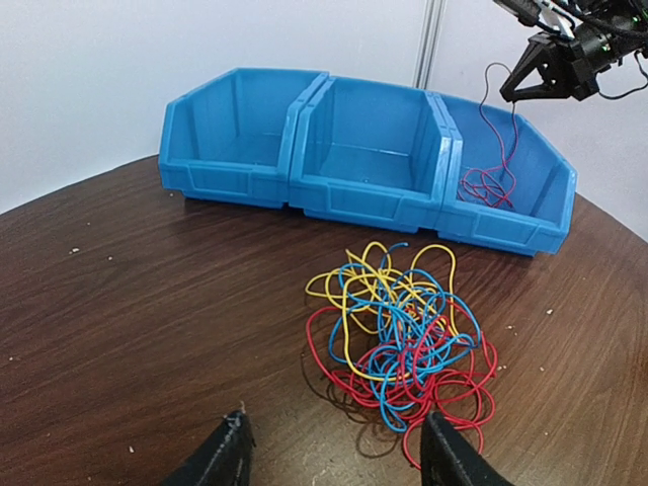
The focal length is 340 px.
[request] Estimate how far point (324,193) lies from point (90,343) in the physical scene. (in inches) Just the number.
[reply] 10.1
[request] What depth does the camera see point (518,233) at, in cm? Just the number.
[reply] 32.6
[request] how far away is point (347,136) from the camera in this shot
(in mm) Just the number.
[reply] 514
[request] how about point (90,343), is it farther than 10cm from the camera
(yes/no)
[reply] yes
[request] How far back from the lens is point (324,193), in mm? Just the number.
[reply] 332
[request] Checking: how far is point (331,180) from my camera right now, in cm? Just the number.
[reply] 33.1
